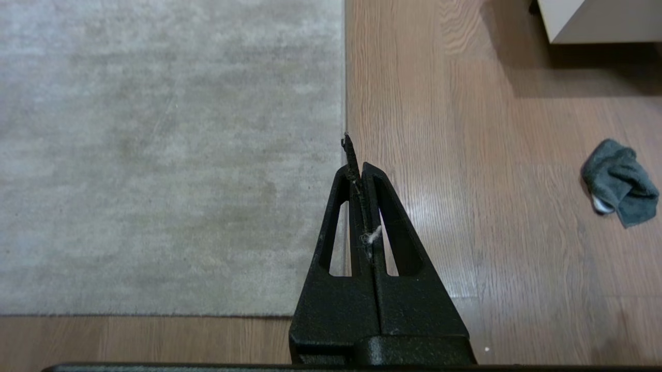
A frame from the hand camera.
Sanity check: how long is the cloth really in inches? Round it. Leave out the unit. 7
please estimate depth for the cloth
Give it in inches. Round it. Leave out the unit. 28
